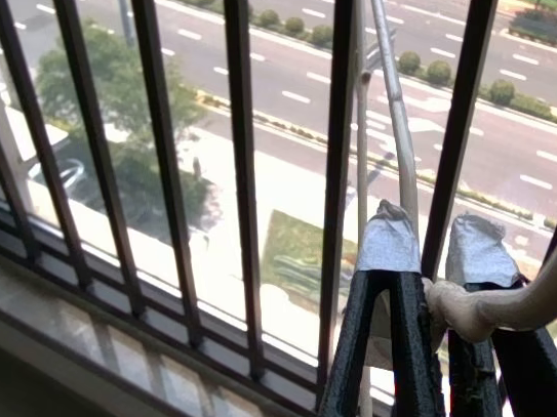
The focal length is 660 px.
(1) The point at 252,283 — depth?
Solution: 102.8 centimeters.
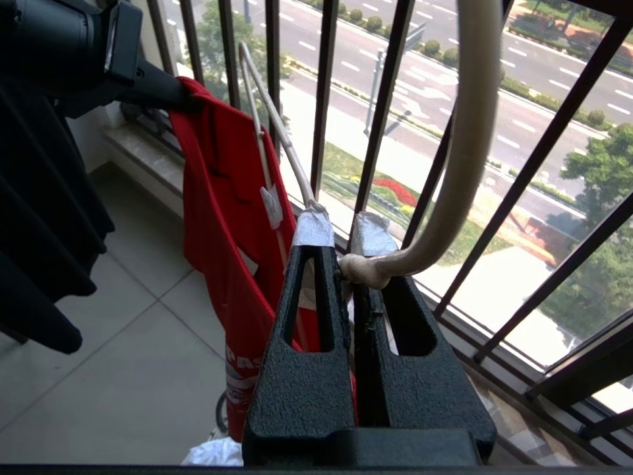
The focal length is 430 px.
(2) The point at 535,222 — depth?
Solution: 72.6 centimeters.
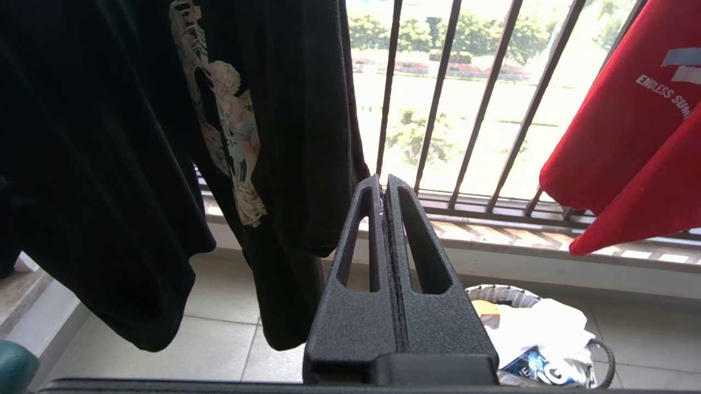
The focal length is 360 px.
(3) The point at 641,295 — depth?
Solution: 132.3 centimeters.
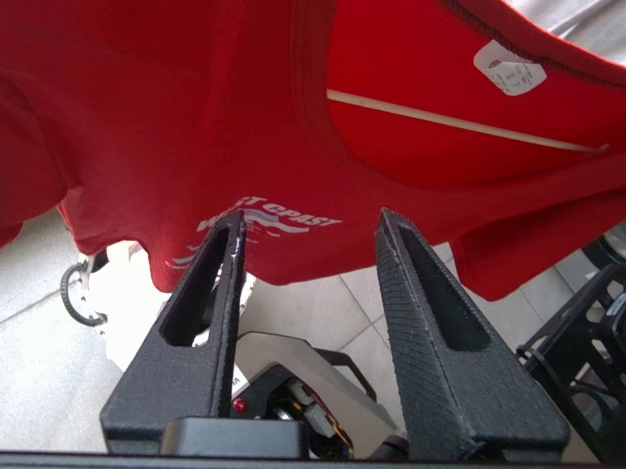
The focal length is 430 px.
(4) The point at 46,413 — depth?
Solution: 103.6 centimeters.
